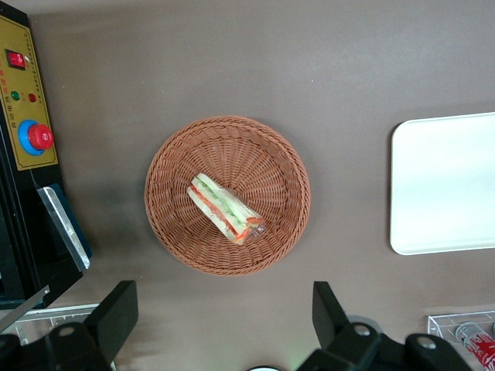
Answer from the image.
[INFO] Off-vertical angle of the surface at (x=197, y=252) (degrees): 36
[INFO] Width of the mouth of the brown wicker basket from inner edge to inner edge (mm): 274
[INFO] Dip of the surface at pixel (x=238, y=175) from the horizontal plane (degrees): 1
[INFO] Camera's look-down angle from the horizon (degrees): 77
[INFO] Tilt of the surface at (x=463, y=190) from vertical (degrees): 90
